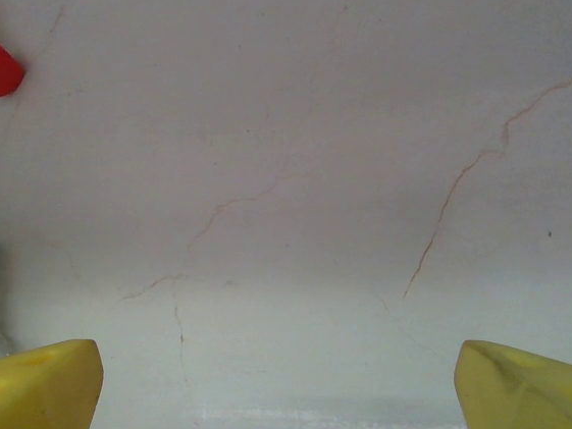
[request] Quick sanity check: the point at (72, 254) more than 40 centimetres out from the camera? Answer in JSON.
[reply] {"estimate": false}
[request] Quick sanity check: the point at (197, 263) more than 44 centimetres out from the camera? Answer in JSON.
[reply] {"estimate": false}
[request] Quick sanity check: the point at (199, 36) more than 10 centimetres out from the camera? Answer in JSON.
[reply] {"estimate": true}
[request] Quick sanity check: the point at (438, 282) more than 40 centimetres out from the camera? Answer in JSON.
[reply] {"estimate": false}
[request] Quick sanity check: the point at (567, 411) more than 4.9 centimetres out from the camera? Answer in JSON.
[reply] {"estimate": true}
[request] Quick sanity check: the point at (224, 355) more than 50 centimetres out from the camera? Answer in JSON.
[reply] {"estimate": false}
